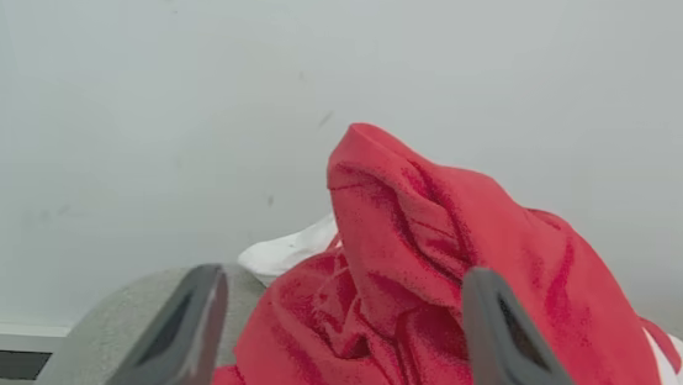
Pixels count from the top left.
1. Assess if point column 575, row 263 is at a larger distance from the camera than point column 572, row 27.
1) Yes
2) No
2
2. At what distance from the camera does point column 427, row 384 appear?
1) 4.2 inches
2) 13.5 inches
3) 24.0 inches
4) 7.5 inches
4
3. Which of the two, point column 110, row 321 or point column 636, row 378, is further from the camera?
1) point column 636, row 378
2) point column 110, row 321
2
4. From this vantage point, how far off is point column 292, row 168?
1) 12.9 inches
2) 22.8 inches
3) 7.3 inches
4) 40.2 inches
2
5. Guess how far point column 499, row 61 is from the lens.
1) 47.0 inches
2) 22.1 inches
2
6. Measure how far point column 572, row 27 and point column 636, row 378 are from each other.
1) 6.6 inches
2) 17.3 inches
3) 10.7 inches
2
